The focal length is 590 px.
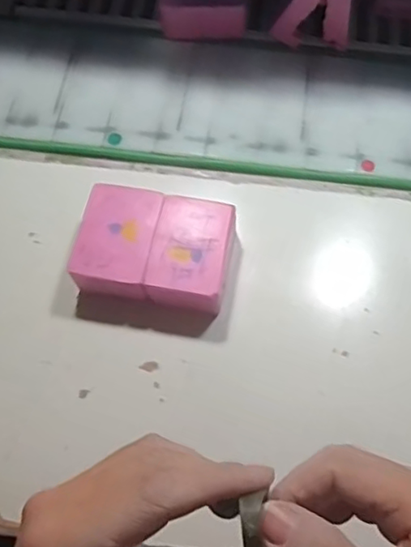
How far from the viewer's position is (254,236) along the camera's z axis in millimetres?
416

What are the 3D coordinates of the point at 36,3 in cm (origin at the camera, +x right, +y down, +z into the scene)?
(-14.6, -23.5, 53.2)

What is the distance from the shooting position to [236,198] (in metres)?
0.43

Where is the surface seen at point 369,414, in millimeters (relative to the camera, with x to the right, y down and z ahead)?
(107, 92, 371)

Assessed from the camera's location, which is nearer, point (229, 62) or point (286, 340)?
point (286, 340)

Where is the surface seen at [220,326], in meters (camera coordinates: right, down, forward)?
(0.011, 0.036, 0.397)

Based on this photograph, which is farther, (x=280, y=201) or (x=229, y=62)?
(x=229, y=62)

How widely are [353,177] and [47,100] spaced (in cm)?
24.3

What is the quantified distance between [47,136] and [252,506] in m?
0.33

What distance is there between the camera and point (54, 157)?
1.514 feet

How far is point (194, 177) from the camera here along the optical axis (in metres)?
0.44

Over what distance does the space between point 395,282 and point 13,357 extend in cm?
26.4

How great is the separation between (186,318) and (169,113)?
16.5 cm

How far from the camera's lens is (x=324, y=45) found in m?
0.48

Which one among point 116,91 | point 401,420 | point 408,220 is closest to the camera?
point 401,420

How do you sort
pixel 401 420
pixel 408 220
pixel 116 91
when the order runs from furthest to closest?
pixel 116 91, pixel 408 220, pixel 401 420

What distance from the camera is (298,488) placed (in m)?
0.24

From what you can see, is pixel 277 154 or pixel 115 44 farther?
pixel 115 44

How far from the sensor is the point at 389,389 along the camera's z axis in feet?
1.24

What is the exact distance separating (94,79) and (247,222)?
0.18 m

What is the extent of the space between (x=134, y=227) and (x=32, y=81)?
173mm

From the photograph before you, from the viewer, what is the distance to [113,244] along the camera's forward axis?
387 mm

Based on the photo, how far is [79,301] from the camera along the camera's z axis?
0.41 metres
